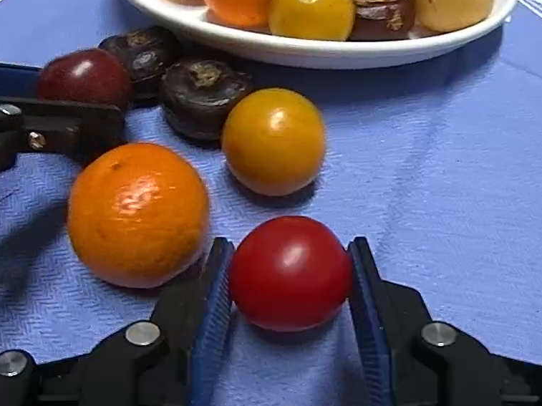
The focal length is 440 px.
In physical terms, which is narrower: the orange at <137, 206> or the red tomato at <288, 273>? The red tomato.
Without touching the camera, which way should the orange at <137, 206> be moved sideways so that it's centred horizontally in the frame? Right.
The orange at <137, 206> stays put; if you carried the red tomato at <288, 273> there, would you move it right or left across the image? Left.
To get to the red tomato at <288, 273>, what vertical direction in the photo does the orange at <137, 206> need to move in? Down.
